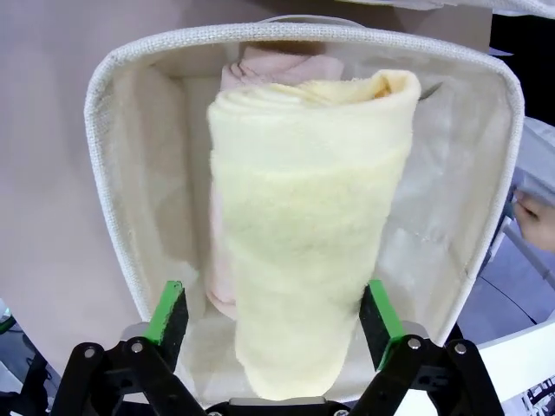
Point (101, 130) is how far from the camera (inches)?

approximately 4.7 in

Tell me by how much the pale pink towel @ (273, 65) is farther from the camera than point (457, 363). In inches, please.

approximately 2.9 in

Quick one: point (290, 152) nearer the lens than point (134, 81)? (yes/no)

yes

